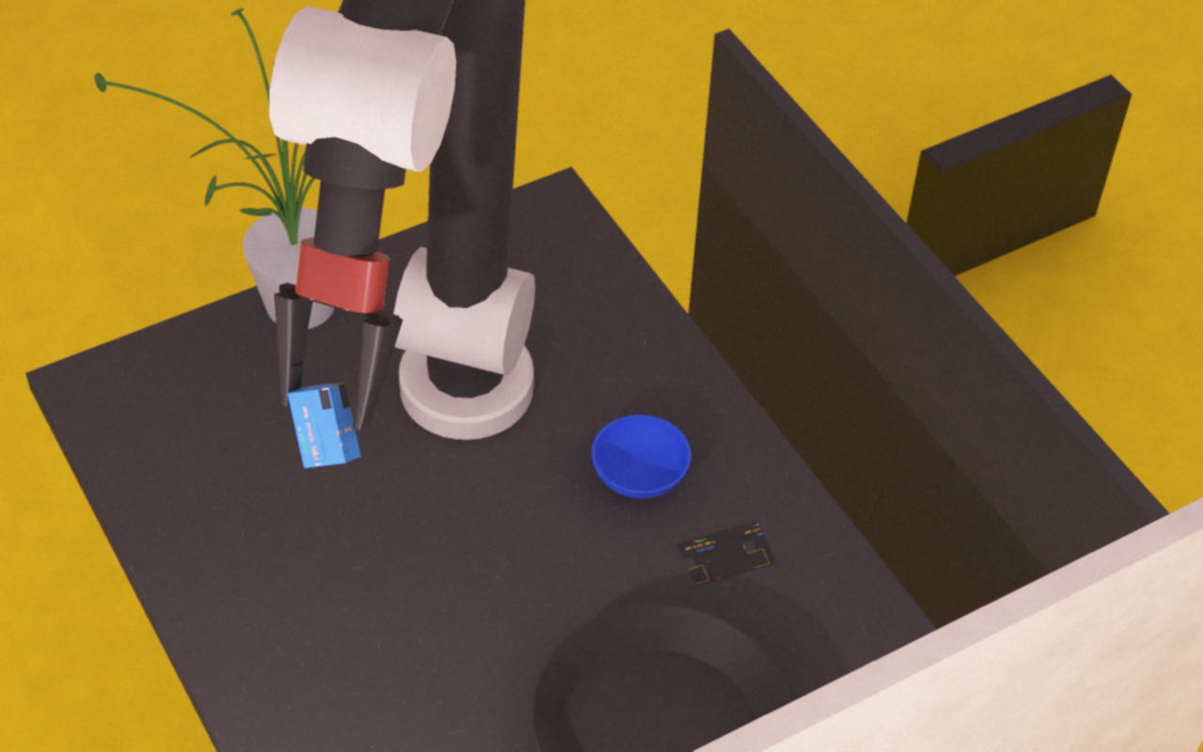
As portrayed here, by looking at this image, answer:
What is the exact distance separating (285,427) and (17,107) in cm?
159.8

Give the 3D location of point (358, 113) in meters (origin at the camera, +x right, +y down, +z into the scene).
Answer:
(-0.185, -0.200, 1.597)

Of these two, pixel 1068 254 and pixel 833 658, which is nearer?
pixel 833 658

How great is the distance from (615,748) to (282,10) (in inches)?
83.39

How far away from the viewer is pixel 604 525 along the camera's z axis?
210.2 centimetres

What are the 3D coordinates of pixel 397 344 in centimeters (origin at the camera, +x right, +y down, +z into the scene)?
(-20.5, -3.2, 210.5)

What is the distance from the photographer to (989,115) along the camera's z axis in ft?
11.81

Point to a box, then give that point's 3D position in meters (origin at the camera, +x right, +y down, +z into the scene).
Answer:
(324, 424), at (-0.226, 0.039, 1.713)

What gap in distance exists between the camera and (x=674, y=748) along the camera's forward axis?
1.94 meters

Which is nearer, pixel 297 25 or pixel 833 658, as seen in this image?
pixel 297 25

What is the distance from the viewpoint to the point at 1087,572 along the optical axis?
1.36 meters

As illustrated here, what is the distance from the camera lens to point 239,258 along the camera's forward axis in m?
3.33

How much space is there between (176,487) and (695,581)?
53.1cm

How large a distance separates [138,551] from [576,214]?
25.11 inches

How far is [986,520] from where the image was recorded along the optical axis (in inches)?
89.44

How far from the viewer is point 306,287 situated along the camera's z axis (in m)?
1.69

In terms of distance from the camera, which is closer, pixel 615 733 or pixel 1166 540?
pixel 1166 540

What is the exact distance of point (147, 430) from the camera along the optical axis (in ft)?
7.09
